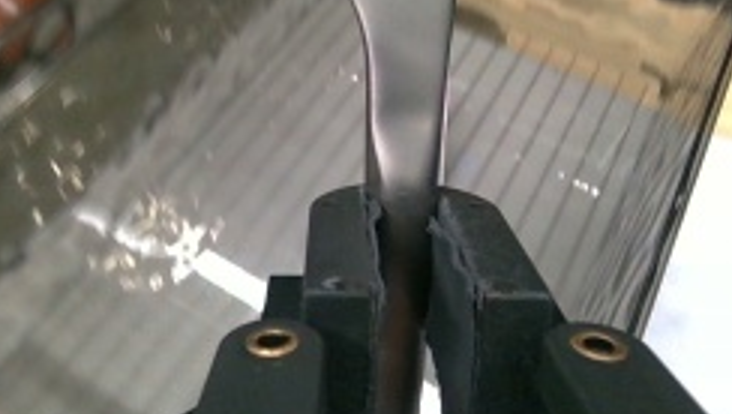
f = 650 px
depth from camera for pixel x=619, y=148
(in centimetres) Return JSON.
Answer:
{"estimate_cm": 25.4}
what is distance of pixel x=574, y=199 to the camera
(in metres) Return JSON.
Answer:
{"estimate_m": 0.242}
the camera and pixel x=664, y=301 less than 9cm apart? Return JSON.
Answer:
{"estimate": false}
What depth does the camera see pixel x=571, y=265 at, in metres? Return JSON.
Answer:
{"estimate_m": 0.229}
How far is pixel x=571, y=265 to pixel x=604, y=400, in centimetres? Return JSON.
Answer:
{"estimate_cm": 17.3}
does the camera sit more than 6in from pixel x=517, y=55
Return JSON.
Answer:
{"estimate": true}
